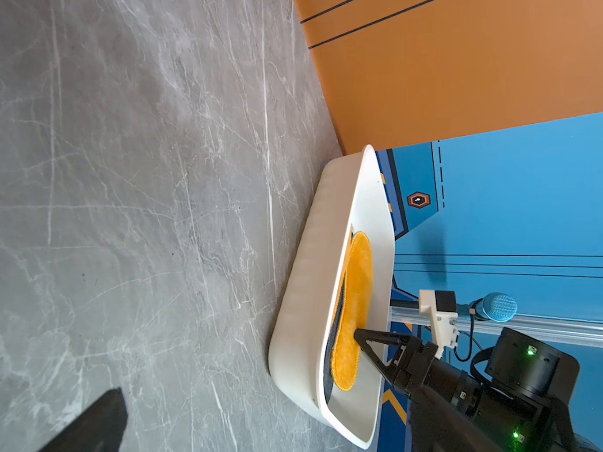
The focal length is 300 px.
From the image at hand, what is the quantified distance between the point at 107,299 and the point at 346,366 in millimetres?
347

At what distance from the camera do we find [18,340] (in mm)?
128

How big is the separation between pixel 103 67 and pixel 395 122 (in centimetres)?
45.6

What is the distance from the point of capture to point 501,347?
0.378 metres

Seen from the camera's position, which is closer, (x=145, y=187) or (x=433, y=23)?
(x=145, y=187)

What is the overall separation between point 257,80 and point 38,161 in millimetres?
233

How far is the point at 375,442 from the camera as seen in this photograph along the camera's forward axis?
727 mm

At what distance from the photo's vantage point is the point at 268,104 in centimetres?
33.9

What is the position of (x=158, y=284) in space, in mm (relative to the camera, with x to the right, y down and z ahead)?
(-102, 39, 200)

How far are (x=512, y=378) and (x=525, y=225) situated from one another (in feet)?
1.229

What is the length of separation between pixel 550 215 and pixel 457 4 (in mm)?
408

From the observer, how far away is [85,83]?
163 mm

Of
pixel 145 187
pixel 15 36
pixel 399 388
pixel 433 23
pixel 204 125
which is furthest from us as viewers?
pixel 433 23

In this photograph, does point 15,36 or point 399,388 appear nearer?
point 15,36

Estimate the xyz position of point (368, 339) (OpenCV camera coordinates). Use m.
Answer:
(0.096, 0.159, 0.446)

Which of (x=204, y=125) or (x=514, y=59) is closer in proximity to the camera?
(x=204, y=125)

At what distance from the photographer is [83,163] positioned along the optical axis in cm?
16.0

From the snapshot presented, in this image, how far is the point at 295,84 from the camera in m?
0.404

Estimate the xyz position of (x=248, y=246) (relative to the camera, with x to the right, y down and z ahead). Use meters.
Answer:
(-0.056, 0.020, 0.296)

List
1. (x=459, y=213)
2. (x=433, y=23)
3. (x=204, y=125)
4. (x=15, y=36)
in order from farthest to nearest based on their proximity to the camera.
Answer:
(x=459, y=213)
(x=433, y=23)
(x=204, y=125)
(x=15, y=36)

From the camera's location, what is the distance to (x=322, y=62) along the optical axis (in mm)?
485

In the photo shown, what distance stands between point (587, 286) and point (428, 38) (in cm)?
63.5

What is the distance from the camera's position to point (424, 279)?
84.8 cm
